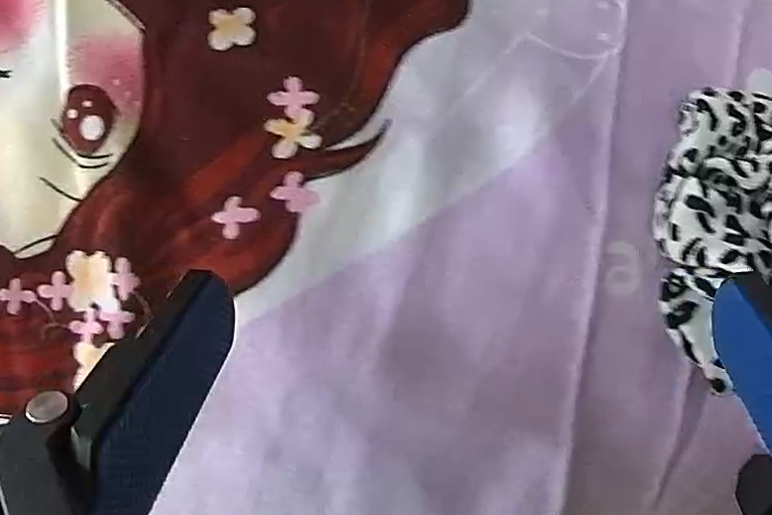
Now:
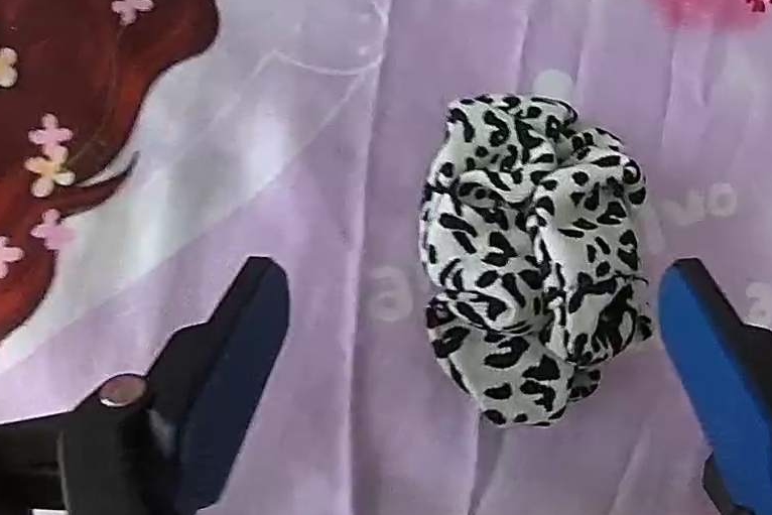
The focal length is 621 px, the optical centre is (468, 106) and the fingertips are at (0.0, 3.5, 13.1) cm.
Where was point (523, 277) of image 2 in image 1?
[760, 257]
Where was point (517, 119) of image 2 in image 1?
[752, 113]
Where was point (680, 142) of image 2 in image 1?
out of view
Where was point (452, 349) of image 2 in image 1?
[682, 321]
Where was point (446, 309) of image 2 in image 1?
[682, 284]
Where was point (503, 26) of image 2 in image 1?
[721, 25]
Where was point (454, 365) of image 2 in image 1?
[684, 336]
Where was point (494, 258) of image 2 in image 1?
[732, 238]
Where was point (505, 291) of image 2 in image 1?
[747, 268]
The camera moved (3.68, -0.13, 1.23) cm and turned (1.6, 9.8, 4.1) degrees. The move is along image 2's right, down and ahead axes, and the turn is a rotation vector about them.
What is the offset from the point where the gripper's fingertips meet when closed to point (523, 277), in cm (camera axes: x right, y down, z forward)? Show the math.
In image 1: (760, 257)
Lens distortion: too large to triangulate
Depth ≈ 13.2 cm
Right of the camera ≈ 1.2 cm
Down from the camera ≈ 3.8 cm
From the fingertips = (right, down, depth) - fingertips = (1.2, 3.8, 13.2) - (0.0, 3.5, 13.1) = (1.2, 0.3, 0.1) cm
Between the fingers? yes
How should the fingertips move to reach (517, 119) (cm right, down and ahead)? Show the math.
In image 1: (752, 113)
Lens distortion: too large to triangulate
Depth ≈ 15.1 cm
Right of the camera = (x - centre x) × depth / focal length = (517 - 468) × 15.1 / 621 = 1.2 cm
Down from the camera = (y - centre y) × depth / focal length = (119 - 106) × 15.1 / 621 = 0.3 cm
From the fingertips = (right, down, depth) - fingertips = (1.2, 0.3, 15.1) - (0.0, 3.5, 13.1) = (1.2, -3.2, 2.0) cm
Between the fingers? no
